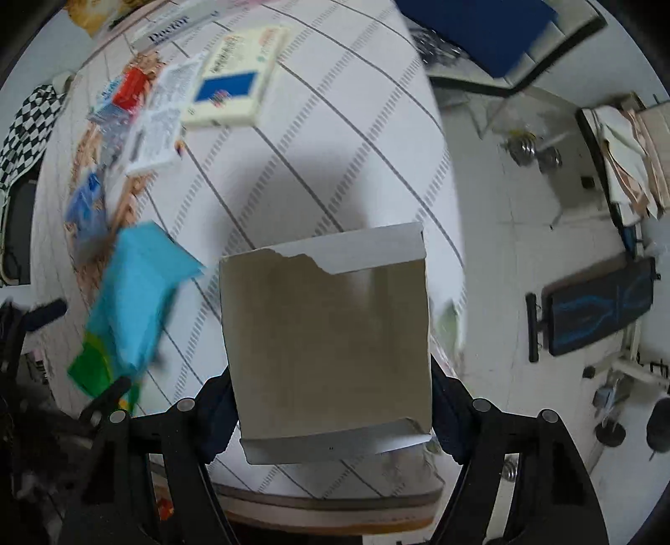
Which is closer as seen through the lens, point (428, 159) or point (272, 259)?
point (272, 259)

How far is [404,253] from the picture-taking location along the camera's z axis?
0.276ft

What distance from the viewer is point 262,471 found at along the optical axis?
0.623 ft

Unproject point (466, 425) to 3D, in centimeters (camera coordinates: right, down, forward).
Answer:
(4.2, 4.4, 6.5)

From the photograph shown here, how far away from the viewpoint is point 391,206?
6.58 inches

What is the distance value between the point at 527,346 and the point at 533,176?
73.2 cm

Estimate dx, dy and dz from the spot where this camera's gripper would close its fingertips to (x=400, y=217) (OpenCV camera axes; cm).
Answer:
(4.5, -8.3, 3.8)

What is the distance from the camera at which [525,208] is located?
813 millimetres

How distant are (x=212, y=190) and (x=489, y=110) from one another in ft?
3.966

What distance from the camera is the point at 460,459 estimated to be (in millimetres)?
61

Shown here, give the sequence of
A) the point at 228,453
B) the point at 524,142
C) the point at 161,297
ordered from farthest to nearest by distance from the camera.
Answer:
the point at 524,142 → the point at 228,453 → the point at 161,297

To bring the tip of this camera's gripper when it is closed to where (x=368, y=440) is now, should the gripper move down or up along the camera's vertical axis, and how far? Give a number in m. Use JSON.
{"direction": "down", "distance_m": 0.019}

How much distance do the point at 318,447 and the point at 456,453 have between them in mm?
49

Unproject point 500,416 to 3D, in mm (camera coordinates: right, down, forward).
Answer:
(54, 42, 63)

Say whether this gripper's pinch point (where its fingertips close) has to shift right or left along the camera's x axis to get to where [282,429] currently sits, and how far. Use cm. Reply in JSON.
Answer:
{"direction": "left", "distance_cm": 1.9}

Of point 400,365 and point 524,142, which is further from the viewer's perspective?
point 524,142

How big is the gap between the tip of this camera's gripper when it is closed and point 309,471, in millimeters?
142

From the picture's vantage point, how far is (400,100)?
159 mm

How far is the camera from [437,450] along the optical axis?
175mm

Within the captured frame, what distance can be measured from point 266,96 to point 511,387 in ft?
4.043

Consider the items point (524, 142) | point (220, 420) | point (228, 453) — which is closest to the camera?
point (220, 420)

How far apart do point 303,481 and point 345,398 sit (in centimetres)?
18.1

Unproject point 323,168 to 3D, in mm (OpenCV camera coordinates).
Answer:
(-7, -82, 169)

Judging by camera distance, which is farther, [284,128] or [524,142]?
[524,142]

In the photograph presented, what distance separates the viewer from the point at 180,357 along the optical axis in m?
0.188

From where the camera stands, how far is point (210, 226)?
17.8 cm

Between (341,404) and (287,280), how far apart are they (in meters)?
0.046
